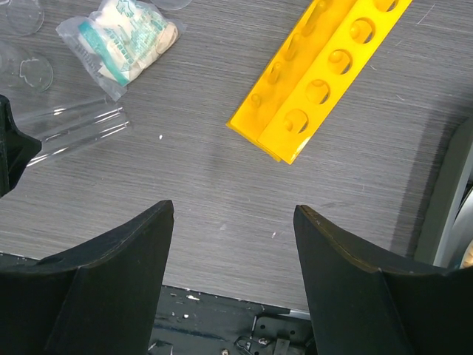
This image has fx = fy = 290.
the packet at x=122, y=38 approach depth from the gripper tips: 237 millimetres
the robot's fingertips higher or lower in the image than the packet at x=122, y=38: Lower
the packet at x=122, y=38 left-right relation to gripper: Left
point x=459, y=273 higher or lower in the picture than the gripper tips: Lower
